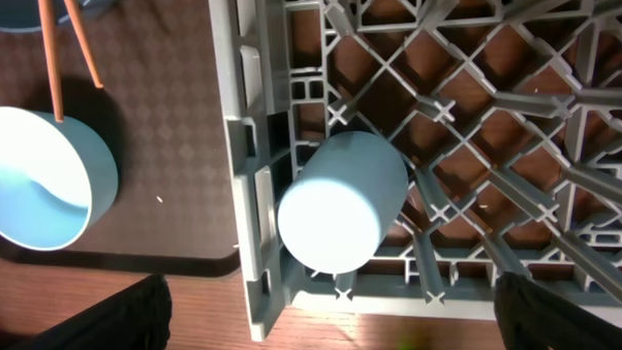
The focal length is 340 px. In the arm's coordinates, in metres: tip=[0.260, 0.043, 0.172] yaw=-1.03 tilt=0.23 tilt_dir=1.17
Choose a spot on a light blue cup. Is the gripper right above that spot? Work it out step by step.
Light blue cup: at (344, 201)
Spot straight below the gripper: (347, 211)
Gap right in the image ≈ -0.001 m
Gap up in the image ≈ 0.005 m
Image right, in the arm's axes = (cos(yaw), sin(yaw)) = (cos(-1.03), sin(-1.03)) = (0.515, -0.857)
Image up, in the arm's axes = (-sin(yaw), cos(yaw)) = (0.857, 0.515)
Move = gap right * image right + gap up * image up = -0.001 * (0.515, -0.857) + 0.005 * (0.857, 0.515) = (0.004, 0.003) m
Goal = tip + move = (0.260, 0.043) + (0.004, 0.003) = (0.264, 0.046) m
Length of the move = sqrt(0.004^2 + 0.003^2) = 0.005 m
Lined up (within 0.02 m)? 0.005 < 0.02, so yes
